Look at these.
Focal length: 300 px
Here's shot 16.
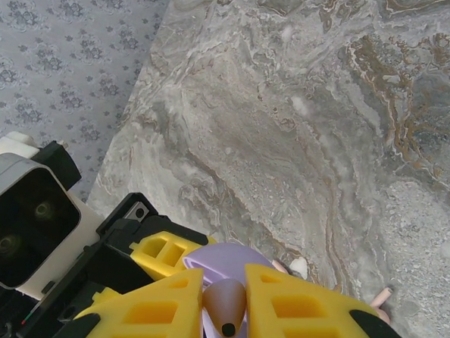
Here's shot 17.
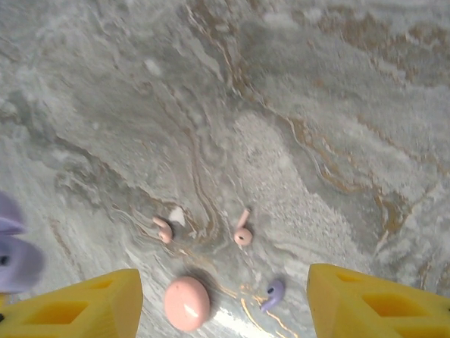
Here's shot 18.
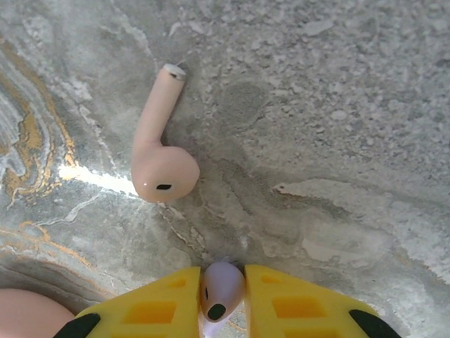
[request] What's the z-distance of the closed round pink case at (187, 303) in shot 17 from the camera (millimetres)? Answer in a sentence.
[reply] Measured from the camera, the closed round pink case at (187, 303) in shot 17 is 276 mm away.
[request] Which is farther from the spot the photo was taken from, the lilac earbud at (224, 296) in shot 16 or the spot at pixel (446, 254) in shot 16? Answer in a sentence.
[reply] Seen from the camera, of the lilac earbud at (224, 296) in shot 16 and the spot at pixel (446, 254) in shot 16 the further one is the spot at pixel (446, 254) in shot 16.
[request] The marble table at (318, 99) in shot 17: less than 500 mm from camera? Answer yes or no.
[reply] Yes.
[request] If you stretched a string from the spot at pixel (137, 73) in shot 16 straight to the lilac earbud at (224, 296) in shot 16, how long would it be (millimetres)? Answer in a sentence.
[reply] The vector from the spot at pixel (137, 73) in shot 16 to the lilac earbud at (224, 296) in shot 16 has a length of 714 mm.
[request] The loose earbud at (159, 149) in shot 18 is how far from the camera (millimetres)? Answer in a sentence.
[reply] The range from the camera to the loose earbud at (159, 149) in shot 18 is 70 mm.
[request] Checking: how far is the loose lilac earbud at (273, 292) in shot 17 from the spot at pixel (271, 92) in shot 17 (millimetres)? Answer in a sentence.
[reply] As the crow flies, the loose lilac earbud at (273, 292) in shot 17 to the spot at pixel (271, 92) in shot 17 is 178 mm.
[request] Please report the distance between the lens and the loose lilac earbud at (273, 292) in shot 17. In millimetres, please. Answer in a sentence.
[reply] As far as I can tell, the loose lilac earbud at (273, 292) in shot 17 is 248 mm from the camera.
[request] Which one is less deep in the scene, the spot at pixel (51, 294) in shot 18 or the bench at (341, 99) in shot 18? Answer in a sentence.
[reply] Looking at the spot at pixel (51, 294) in shot 18 and the bench at (341, 99) in shot 18, what sits nearer the lens is the bench at (341, 99) in shot 18.
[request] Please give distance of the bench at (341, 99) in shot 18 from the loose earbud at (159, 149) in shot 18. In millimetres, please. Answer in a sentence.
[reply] Taking depth into account, the bench at (341, 99) in shot 18 and the loose earbud at (159, 149) in shot 18 are 44 mm apart.
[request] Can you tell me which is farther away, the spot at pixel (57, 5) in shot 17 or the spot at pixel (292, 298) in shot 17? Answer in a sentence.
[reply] Out of the spot at pixel (57, 5) in shot 17 and the spot at pixel (292, 298) in shot 17, the one further from the camera is the spot at pixel (57, 5) in shot 17.
